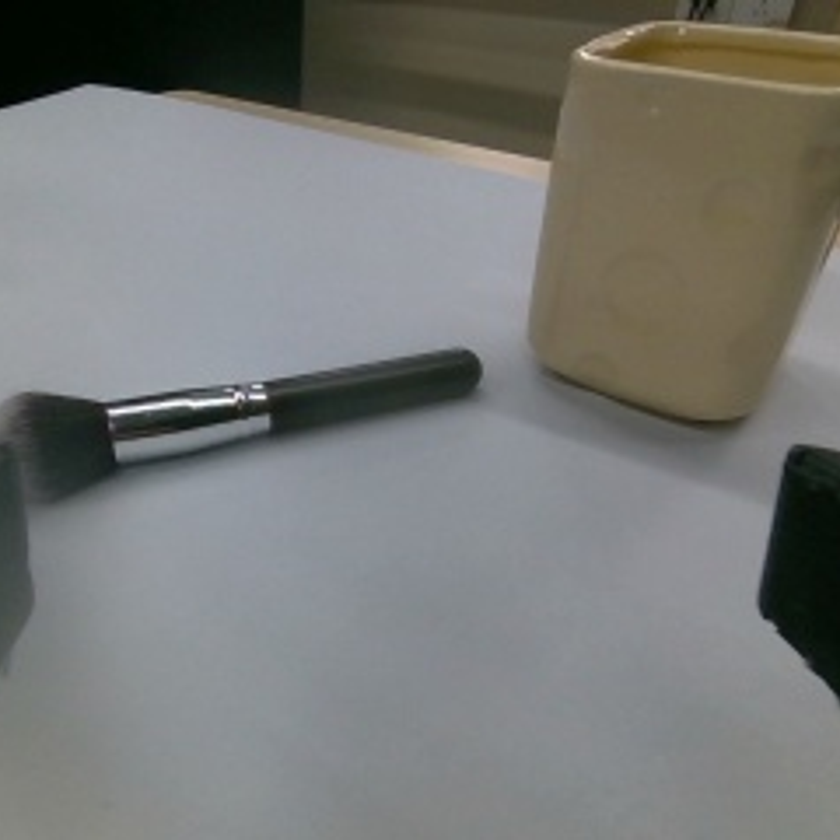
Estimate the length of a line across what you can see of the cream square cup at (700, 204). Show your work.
Physical size ≈ 8.4 cm
Opposite edges: (553, 155), (832, 248)
Size in the image = √((832 - 553)² + (248 - 155)²) = 294 px
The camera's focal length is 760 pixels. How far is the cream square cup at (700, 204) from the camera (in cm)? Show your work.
Depth = focal length · physical size / size in the image = 760 · 8.4 / 294 = 21.7 cm
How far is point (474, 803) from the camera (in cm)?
15.5
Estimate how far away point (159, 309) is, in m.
0.326
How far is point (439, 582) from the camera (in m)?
0.202
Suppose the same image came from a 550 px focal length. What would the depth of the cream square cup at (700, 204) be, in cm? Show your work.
Depth = focal length · physical size / size in the image = 550 · 8.4 / 294 = 15.7 cm
